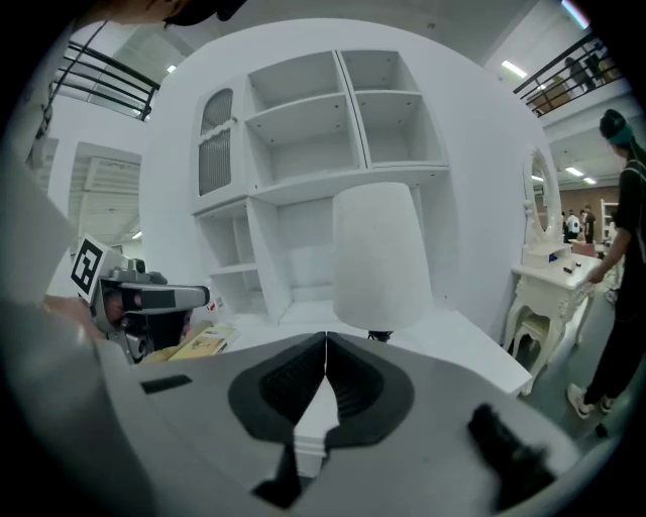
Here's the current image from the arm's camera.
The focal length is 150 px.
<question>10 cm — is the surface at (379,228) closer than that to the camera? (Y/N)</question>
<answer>N</answer>
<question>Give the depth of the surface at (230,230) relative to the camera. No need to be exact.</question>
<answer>73 cm</answer>
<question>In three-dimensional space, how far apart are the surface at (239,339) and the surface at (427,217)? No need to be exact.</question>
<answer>94 cm</answer>
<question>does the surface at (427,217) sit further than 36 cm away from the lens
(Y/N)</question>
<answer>Y</answer>
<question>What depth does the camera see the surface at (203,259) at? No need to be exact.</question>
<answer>56 cm</answer>
